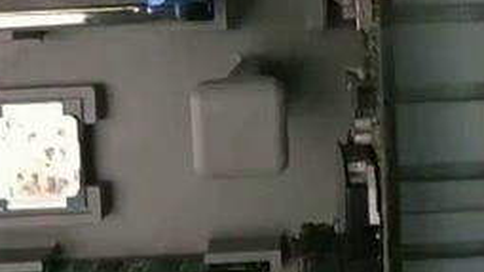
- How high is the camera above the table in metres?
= 0.375
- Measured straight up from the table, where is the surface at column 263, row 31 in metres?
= 0.000
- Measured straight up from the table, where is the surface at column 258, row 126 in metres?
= 0.148
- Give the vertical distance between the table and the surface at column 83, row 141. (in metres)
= 0.020
